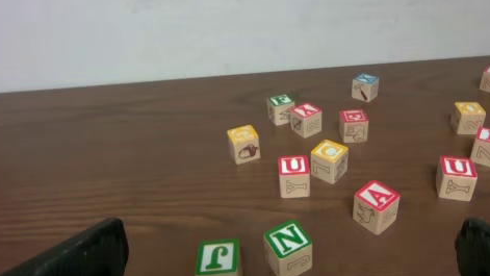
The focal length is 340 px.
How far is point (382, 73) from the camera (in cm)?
59.7
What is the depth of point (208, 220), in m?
0.321
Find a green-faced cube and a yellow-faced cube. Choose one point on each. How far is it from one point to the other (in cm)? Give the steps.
Green-faced cube: at (287, 242), depth ≈ 26.0 cm
Yellow-faced cube: at (467, 118), depth ≈ 41.0 cm
Gap in the image plane ≈ 23.9 cm
Depth gap = 41.0 − 26.0 = 15.0 cm
Total distance = √(gap in the image plane² + depth gap²) = √(23.9² + 15.0²) = 28.2 cm
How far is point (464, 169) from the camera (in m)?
0.323
